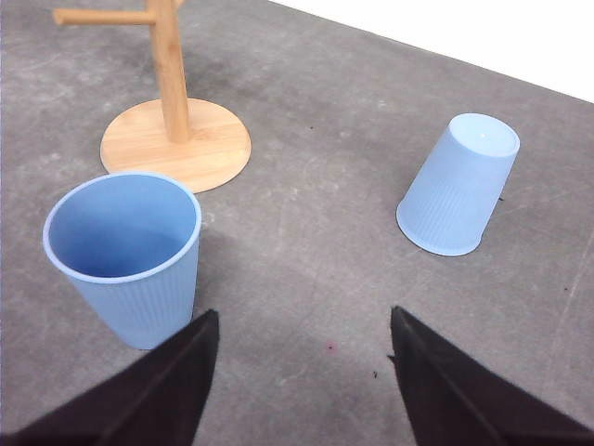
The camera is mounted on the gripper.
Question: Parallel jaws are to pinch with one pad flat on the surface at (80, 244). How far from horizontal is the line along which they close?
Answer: 4 deg

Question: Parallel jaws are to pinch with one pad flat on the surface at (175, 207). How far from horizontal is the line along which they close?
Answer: 8 deg

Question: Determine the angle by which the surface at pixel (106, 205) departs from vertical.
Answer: 7 deg

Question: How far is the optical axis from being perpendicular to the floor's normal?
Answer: 49 deg

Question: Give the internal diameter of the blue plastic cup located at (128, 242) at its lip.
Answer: 7.7 cm

